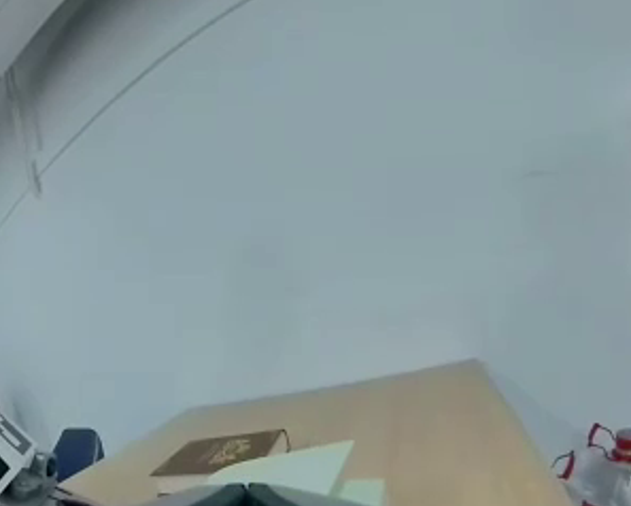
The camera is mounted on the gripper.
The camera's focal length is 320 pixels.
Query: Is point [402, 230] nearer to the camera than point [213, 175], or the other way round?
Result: point [402, 230]
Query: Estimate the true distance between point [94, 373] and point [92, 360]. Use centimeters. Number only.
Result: 6
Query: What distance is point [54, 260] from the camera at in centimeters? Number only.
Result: 133
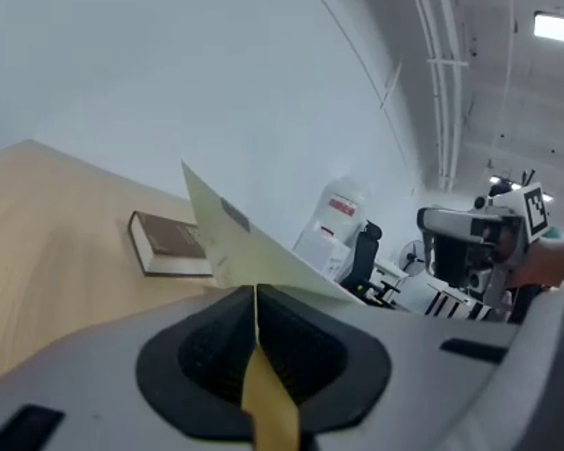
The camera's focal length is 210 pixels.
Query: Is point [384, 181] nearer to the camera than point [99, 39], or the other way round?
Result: point [99, 39]
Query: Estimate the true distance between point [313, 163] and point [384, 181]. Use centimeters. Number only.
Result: 140
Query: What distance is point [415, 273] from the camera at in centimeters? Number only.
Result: 392
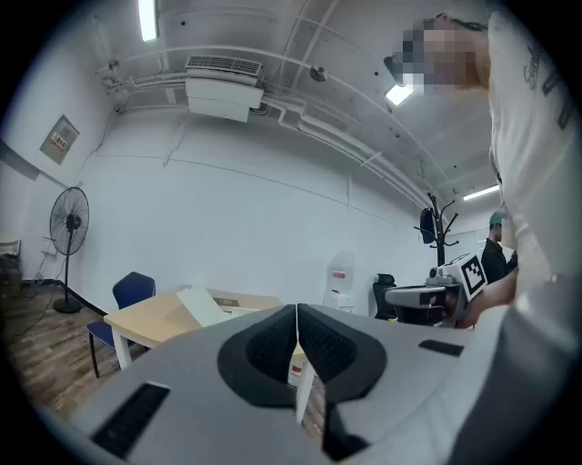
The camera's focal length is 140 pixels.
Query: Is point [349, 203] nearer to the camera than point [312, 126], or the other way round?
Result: point [312, 126]
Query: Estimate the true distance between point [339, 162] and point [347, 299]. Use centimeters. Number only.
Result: 214
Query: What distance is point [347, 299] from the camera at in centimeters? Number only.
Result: 139
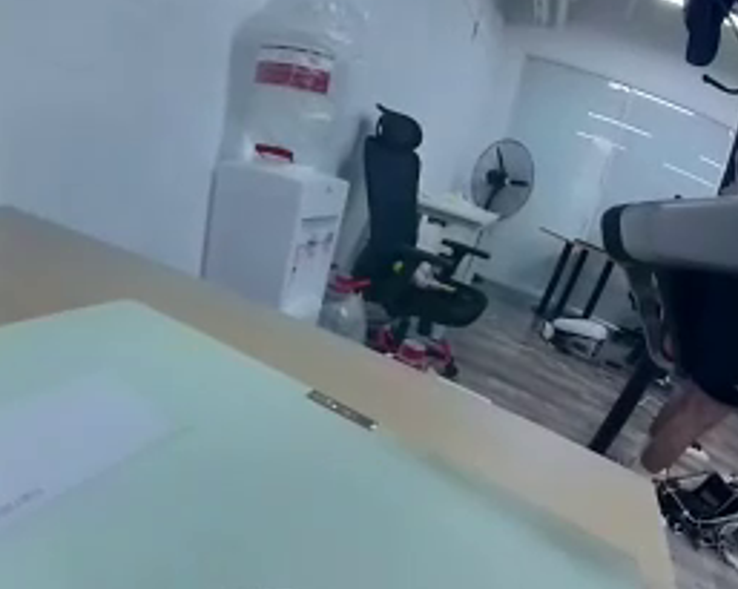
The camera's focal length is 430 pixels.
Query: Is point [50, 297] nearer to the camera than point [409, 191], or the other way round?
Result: point [50, 297]
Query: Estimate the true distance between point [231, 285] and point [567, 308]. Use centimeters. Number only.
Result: 371
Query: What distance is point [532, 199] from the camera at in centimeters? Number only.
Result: 431
